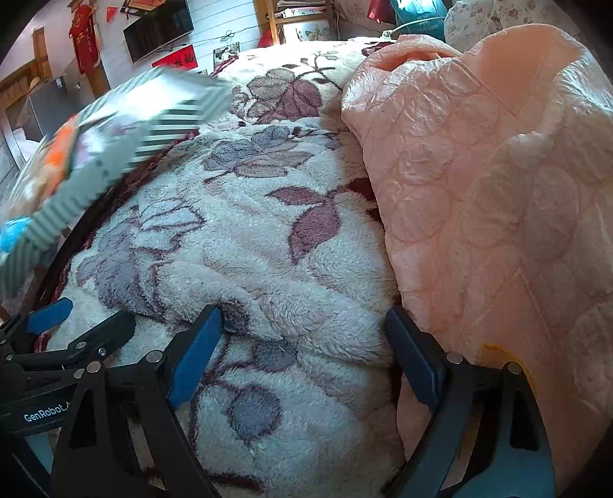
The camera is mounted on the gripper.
Operator: which one closer to camera, the spot at (115, 346) or the spot at (221, 182)?
Robot: The spot at (115, 346).
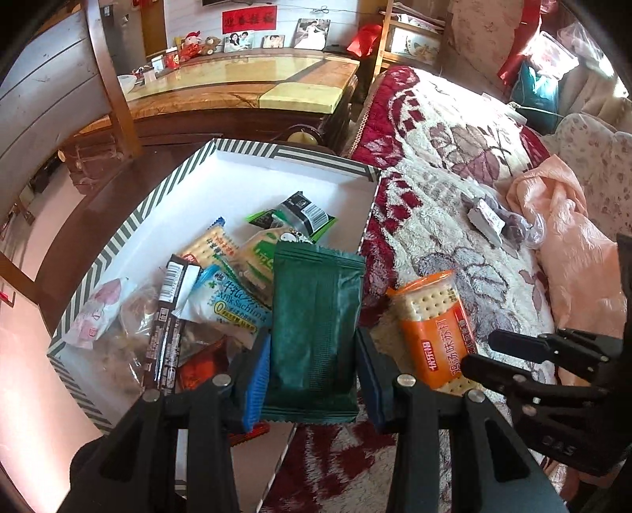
Operator: which one closer to camera, the spot at (219, 400) or the spot at (490, 130)?
Robot: The spot at (219, 400).
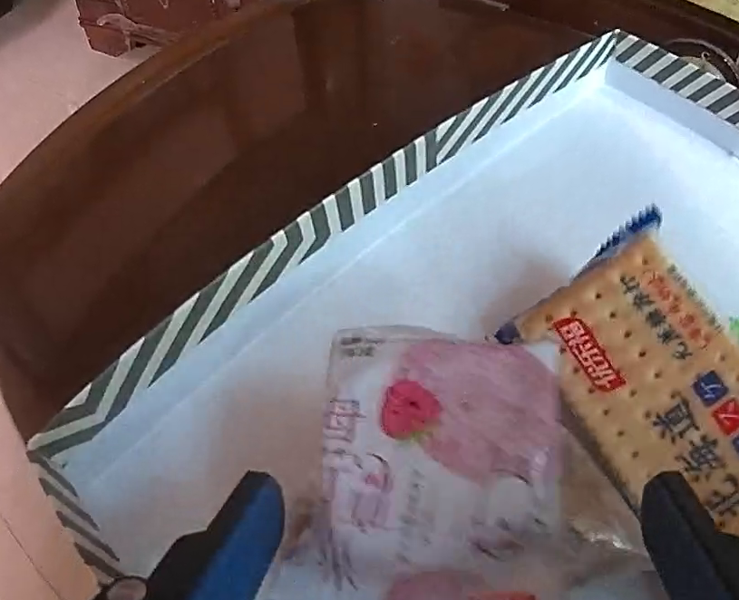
Operator: which one closer to camera, the spot at (463, 294) or the spot at (390, 534)?
Robot: The spot at (390, 534).
